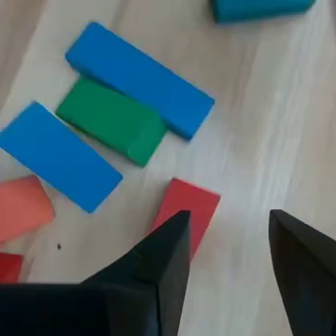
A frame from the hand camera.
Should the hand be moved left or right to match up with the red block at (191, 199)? left
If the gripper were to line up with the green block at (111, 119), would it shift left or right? left
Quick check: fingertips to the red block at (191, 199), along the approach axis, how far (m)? 0.056
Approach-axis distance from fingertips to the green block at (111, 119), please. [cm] 7.8
